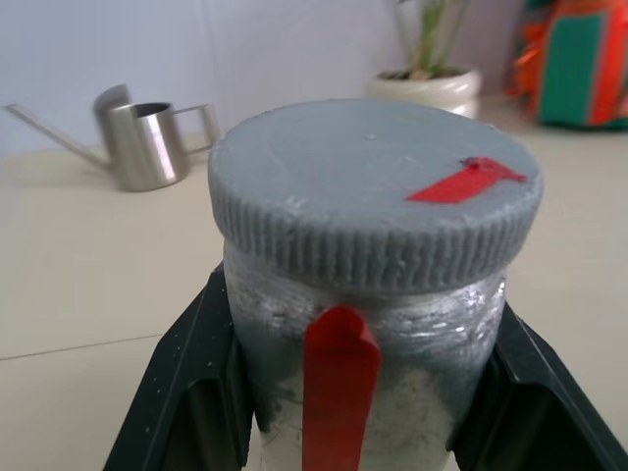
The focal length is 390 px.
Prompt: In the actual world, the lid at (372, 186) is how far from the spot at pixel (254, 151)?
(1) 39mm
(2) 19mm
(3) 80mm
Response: 2

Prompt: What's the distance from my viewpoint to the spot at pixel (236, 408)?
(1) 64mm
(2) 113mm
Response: 1

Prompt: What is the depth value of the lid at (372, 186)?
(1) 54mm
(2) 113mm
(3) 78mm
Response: 1

